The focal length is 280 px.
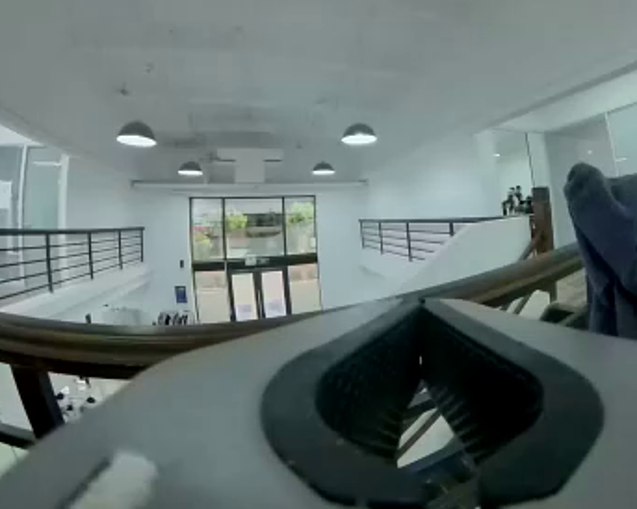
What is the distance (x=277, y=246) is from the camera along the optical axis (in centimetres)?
831.1

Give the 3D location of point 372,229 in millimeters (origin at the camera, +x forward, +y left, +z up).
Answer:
(7432, -1399, 635)

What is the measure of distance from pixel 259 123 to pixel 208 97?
1.313 m

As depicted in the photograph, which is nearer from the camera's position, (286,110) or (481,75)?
(481,75)

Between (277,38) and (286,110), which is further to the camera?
(286,110)

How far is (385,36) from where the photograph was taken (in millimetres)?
2853

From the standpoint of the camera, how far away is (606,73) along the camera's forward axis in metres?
1.073

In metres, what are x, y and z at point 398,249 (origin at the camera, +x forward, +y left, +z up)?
(6.040, -1.703, 0.055)

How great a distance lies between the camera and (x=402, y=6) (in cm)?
229.6

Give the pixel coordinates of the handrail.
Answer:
(41, 337)

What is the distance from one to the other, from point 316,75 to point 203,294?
640.6 centimetres

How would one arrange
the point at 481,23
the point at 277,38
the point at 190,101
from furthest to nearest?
the point at 190,101 → the point at 277,38 → the point at 481,23

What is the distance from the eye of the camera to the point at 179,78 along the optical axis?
13.264 ft

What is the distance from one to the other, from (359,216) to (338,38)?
569.8cm

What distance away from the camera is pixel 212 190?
24.444 ft

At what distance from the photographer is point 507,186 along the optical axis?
3818 mm

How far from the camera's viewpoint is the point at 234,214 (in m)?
8.029

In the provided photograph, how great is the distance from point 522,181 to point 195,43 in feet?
18.090
